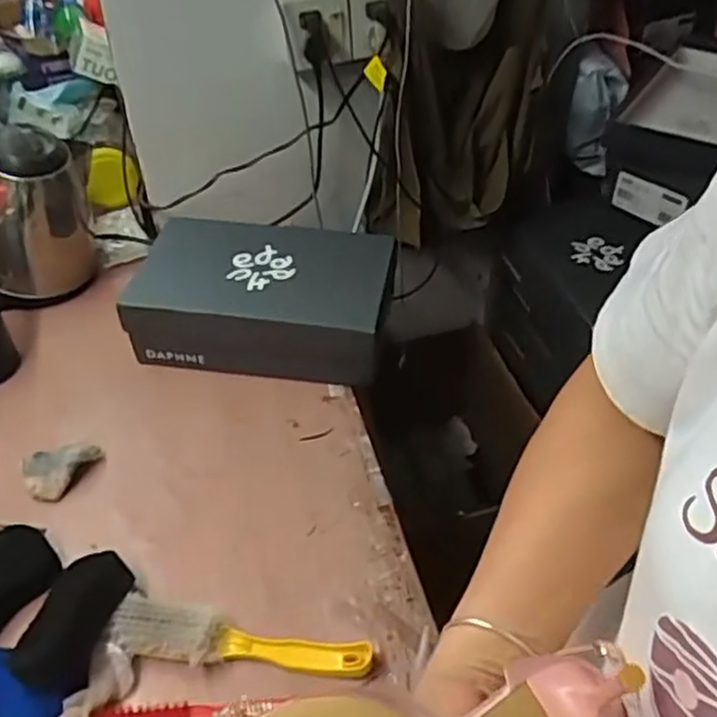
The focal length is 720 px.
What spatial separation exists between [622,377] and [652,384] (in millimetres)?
22

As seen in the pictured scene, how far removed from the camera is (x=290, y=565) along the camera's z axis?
0.681 m

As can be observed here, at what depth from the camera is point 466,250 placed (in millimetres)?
1204

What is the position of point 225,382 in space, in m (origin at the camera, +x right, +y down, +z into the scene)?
(-0.157, 0.028, 0.849)

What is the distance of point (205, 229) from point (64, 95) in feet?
1.540

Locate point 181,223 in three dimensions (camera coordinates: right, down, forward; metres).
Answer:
(-0.228, -0.174, 0.923)

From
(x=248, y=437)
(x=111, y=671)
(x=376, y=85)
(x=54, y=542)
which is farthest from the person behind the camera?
(x=376, y=85)

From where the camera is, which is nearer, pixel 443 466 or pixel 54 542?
pixel 54 542

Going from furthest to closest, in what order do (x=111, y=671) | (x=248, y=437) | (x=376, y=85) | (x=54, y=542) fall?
(x=376, y=85), (x=248, y=437), (x=54, y=542), (x=111, y=671)

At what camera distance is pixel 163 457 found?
2.588 ft

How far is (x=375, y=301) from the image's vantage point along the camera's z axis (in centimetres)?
80.3

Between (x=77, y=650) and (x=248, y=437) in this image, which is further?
(x=248, y=437)

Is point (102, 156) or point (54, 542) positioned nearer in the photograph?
point (54, 542)

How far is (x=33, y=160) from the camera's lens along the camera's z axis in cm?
81.1

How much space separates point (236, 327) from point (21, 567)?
32.0 cm

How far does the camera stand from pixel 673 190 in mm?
942

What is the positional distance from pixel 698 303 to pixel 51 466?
642mm

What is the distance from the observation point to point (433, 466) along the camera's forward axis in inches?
62.50

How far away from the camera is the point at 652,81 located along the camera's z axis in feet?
3.363

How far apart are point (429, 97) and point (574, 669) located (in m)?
0.814

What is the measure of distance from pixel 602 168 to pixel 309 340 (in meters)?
0.670

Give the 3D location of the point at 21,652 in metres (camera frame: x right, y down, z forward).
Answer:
(-0.269, 0.235, 0.574)

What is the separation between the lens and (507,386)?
4.143ft
